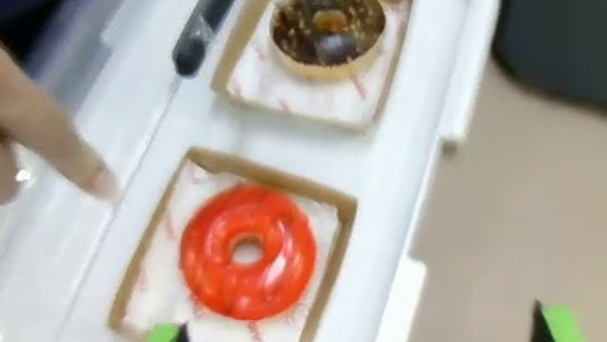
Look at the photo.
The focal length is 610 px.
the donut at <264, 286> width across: 89 mm.
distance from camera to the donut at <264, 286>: 379 mm.
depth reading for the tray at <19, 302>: 413 mm.
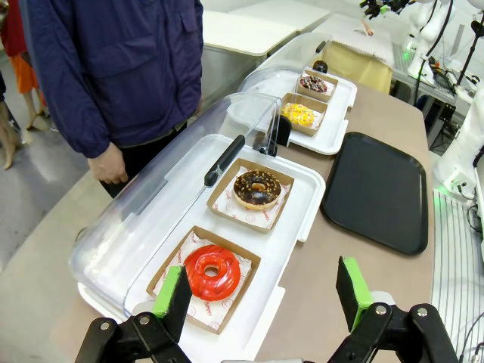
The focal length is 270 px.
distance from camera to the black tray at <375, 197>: 586 mm.
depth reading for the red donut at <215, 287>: 387 mm.
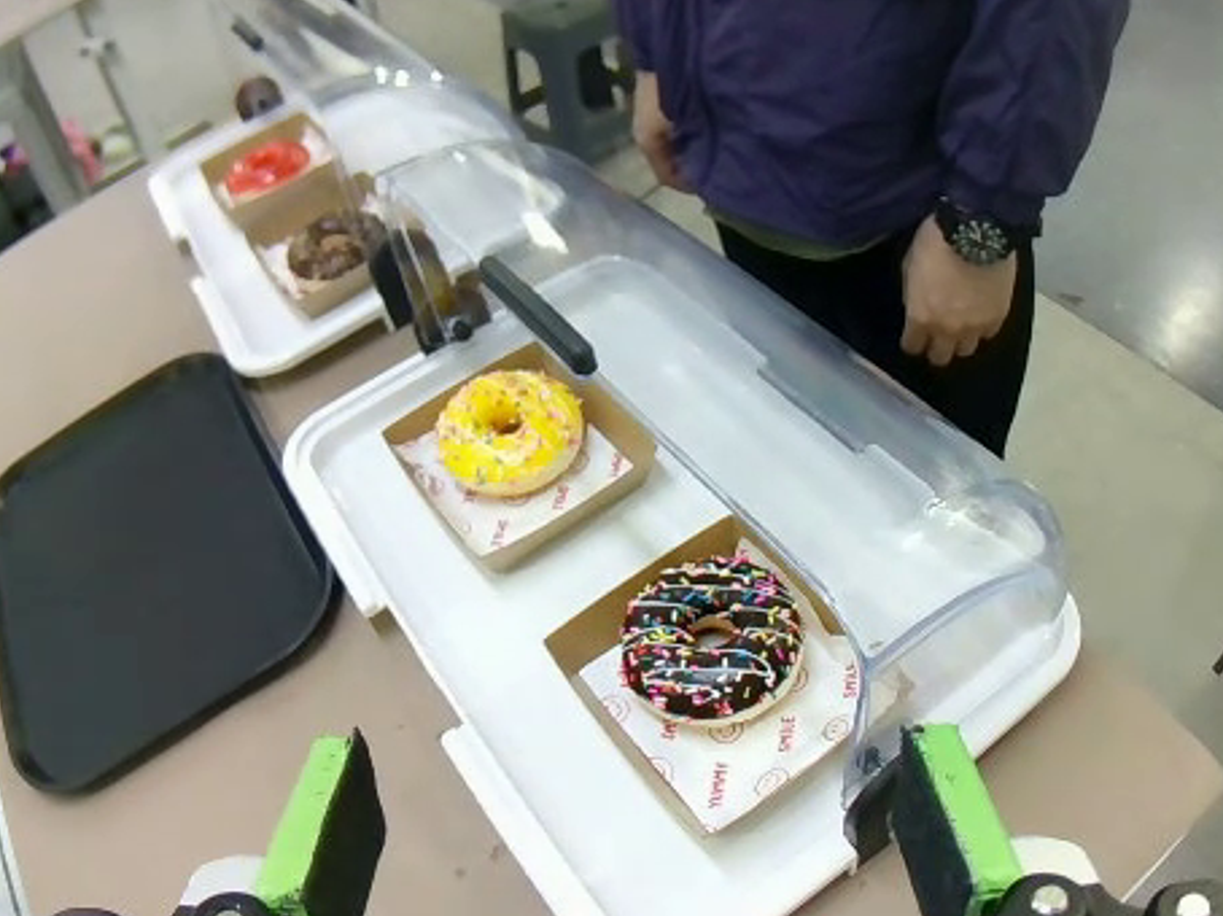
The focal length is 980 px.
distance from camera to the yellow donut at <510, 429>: 628 mm.
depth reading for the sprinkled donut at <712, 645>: 484 mm.
